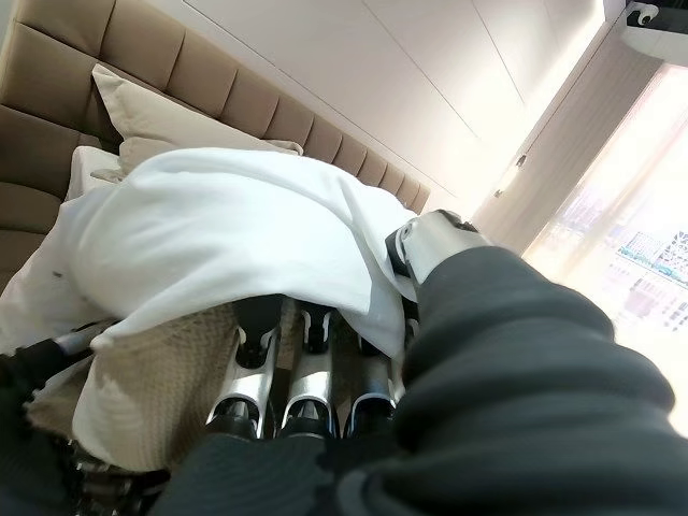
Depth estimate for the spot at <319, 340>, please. In camera coordinates, the spot at <319, 340> has a depth of 0.103 meters.
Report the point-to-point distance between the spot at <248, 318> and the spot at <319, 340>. The estimated distance from the spot at <319, 340> to the spot at <248, 318> is 0.023 meters.
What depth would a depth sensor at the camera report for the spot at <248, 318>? Seen from the camera, the spot at <248, 318> lies at a depth of 0.093 meters.
